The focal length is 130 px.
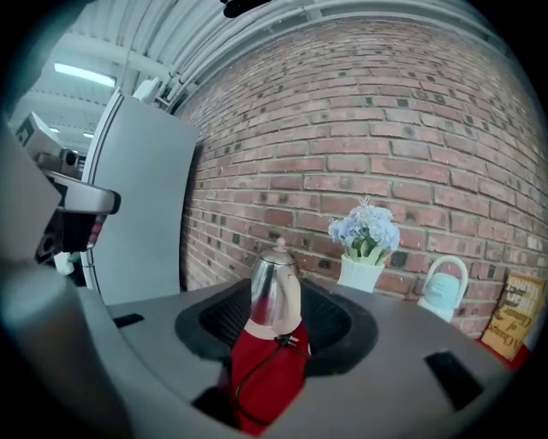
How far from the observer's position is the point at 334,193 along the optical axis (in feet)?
1.088

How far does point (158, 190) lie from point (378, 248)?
2.826 ft

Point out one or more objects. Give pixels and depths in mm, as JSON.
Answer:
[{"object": "kettle", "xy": [274, 296], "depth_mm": 244}]

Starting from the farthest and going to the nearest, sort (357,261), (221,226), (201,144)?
1. (201,144)
2. (221,226)
3. (357,261)

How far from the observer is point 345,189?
315mm

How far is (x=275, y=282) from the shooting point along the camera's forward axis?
25.2 cm

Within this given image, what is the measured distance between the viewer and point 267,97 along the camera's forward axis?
475 millimetres

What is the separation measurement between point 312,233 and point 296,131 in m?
0.347

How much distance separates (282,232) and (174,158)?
70.4cm

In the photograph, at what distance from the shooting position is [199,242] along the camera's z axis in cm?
66.6

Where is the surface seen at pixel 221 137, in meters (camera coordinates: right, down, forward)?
(-0.292, -0.446, 0.628)

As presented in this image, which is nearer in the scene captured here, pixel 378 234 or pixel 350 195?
pixel 378 234

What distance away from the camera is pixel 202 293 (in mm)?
65

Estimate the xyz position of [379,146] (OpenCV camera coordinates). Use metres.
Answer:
(0.287, -0.193, 0.265)

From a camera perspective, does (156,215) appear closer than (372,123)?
No

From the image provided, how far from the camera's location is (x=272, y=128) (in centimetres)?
44.9

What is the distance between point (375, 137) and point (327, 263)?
379mm

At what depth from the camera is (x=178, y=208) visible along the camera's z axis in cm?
64.6
